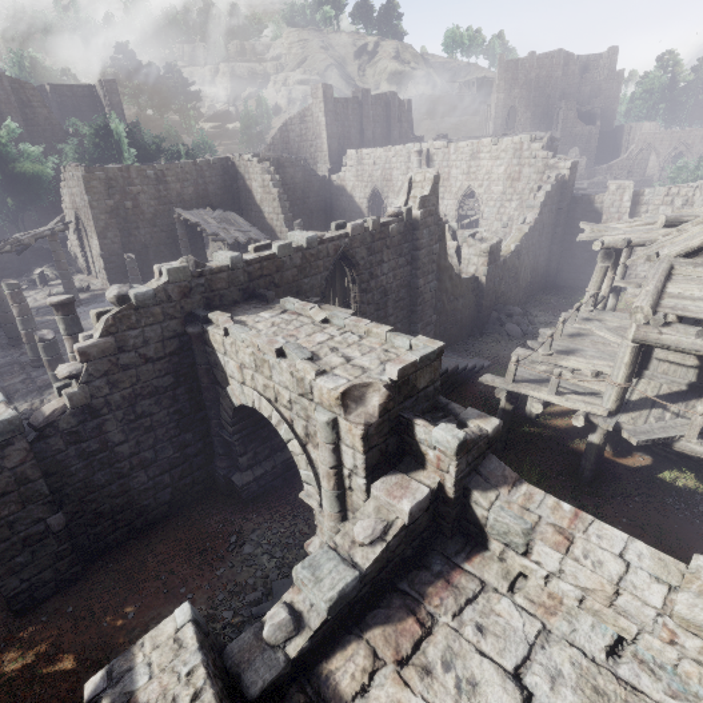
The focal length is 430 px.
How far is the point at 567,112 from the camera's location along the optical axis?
70318 millimetres

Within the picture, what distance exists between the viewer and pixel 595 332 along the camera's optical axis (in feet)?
47.9

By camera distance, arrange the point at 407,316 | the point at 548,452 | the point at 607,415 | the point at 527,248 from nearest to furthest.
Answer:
the point at 607,415 < the point at 548,452 < the point at 407,316 < the point at 527,248

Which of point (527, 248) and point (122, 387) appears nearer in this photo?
point (122, 387)

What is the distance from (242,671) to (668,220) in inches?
659

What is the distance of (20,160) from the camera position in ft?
105

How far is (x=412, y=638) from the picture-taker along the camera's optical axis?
19.1 feet

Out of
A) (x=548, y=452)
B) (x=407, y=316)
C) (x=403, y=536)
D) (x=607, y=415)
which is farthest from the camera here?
(x=407, y=316)

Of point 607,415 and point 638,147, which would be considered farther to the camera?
point 638,147

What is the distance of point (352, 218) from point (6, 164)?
26927 mm

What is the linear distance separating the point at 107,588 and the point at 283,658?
5680mm

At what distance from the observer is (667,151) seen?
61140 millimetres

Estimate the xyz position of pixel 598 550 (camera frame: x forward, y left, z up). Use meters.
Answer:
(5.92, -3.39, -2.74)

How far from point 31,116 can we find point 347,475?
160ft

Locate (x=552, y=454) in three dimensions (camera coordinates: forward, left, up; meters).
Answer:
(12.52, -5.84, -2.99)

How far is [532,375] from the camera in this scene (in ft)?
40.9

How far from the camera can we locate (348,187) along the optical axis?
36585 millimetres

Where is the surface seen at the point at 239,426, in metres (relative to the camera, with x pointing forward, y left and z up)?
(10.34, 2.75, -1.83)

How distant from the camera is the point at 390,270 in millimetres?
15332

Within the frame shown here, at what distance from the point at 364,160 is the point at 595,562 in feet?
112

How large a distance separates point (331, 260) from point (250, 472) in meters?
6.52

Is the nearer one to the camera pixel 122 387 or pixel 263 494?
pixel 122 387

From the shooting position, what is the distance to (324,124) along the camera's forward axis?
36.0 metres
